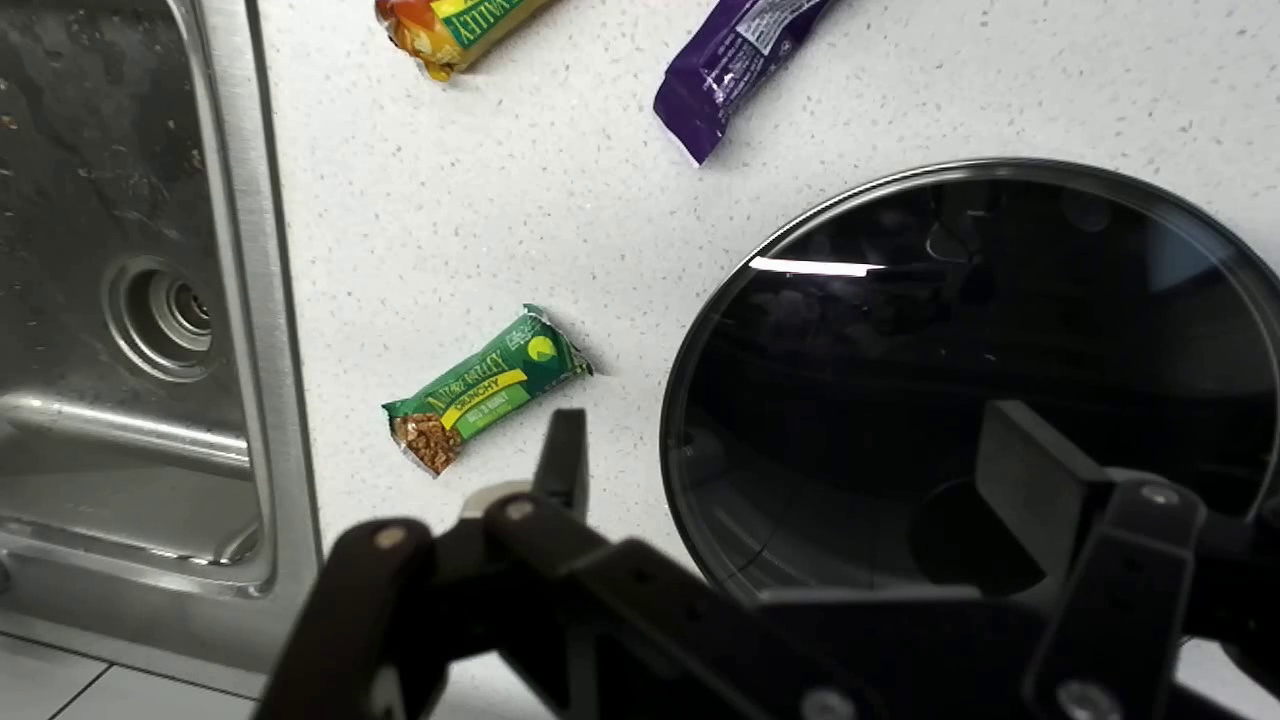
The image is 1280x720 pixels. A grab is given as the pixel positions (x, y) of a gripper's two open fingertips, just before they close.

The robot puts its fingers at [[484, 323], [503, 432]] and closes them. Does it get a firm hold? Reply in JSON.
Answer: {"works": true}

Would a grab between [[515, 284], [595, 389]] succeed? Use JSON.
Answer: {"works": false, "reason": "off_balance"}

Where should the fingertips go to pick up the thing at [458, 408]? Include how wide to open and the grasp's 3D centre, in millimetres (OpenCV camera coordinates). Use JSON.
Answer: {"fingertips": [[452, 345], [518, 423]], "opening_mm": 61, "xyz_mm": [-96, 20, 433]}

